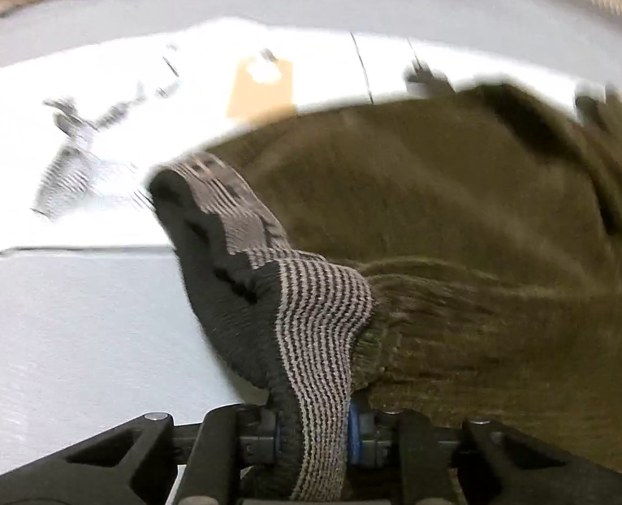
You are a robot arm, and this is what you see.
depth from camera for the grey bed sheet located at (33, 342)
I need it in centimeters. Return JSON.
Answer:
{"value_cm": 20.8}
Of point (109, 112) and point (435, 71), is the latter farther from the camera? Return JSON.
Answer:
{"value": true}
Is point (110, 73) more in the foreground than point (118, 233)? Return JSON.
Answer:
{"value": false}
